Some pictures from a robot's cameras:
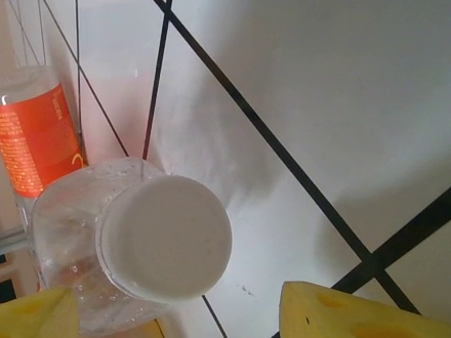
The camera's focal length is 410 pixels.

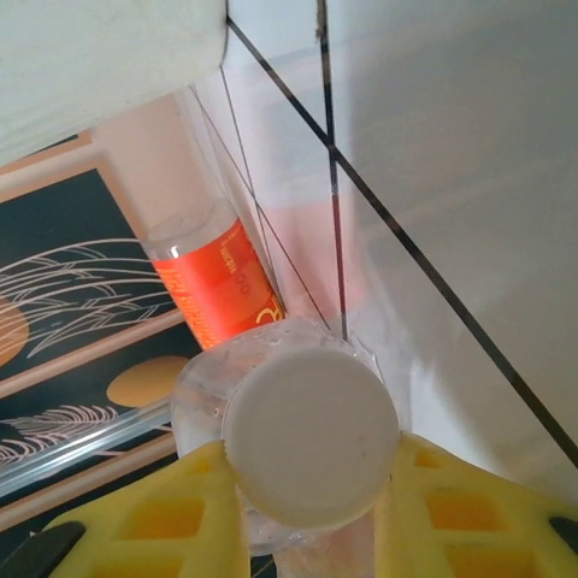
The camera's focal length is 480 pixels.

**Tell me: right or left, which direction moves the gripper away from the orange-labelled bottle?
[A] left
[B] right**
B

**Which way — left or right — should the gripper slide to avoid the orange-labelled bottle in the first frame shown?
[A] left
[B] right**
B

